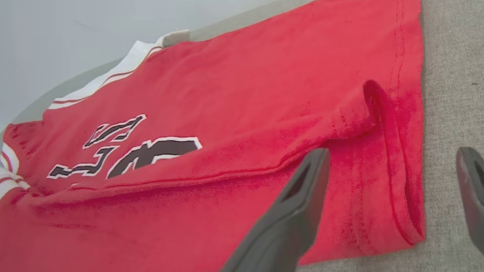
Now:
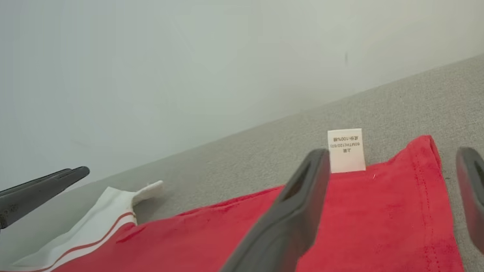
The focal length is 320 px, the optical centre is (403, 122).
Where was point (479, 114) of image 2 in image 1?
out of view
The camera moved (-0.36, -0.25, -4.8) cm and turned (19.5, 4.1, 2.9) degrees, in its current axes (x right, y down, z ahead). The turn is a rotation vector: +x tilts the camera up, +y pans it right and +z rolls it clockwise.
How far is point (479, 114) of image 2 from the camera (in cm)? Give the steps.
Match in image 1: out of view, so can't triangulate
Depth ≈ 25.5 cm
